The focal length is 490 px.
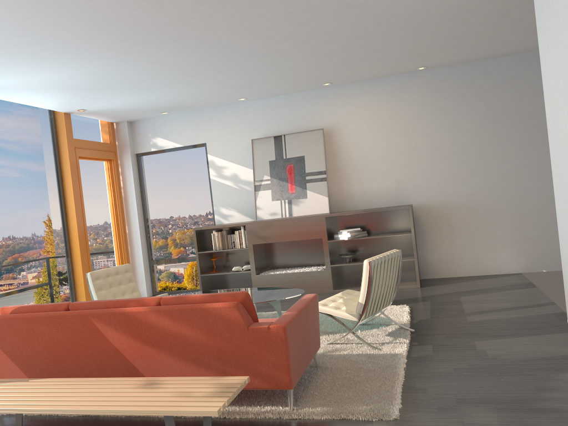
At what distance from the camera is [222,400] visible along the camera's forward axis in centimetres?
273

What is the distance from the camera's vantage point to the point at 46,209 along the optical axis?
7221mm

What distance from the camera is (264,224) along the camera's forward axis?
7490mm

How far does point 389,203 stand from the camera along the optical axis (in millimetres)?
7631

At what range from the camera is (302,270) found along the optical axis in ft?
24.2

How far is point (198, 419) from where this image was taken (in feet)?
11.0

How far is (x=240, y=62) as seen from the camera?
596 centimetres

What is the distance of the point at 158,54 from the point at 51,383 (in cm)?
346

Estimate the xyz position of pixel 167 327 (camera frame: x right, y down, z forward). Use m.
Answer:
(-0.79, 0.81, 3.33)

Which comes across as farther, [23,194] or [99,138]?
[99,138]

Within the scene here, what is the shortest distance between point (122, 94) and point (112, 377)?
174 inches

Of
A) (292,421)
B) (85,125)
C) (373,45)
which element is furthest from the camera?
(85,125)

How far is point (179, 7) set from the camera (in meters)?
4.16

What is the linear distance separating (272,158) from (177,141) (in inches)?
72.2

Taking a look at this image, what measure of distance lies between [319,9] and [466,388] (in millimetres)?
3419

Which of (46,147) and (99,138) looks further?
(99,138)

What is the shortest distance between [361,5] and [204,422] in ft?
12.3

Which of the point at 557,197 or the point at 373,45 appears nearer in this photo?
the point at 557,197

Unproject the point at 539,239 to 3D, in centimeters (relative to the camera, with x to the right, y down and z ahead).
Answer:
(367, 45, 707)

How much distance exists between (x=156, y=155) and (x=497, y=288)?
5.94 m

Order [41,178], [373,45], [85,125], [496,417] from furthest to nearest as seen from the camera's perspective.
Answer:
1. [85,125]
2. [41,178]
3. [373,45]
4. [496,417]

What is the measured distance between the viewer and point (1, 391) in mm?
3317

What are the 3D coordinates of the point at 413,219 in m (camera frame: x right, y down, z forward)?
(1.87, 0.16, 7.11)
